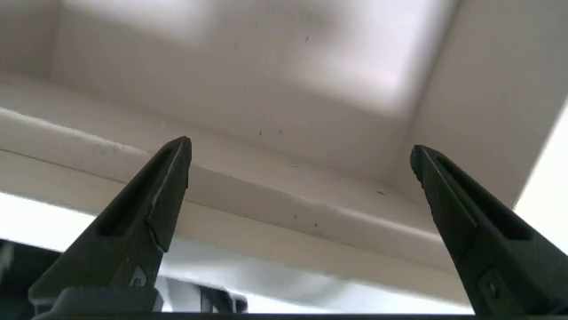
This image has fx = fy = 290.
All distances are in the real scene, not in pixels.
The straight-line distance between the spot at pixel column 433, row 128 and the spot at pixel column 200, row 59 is 20.0 cm.
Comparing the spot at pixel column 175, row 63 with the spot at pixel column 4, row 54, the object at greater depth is the spot at pixel column 175, row 63.
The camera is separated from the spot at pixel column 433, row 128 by 23.8 cm.
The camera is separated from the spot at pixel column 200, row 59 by 23.4 cm.
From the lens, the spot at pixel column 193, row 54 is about 23.4 cm away.
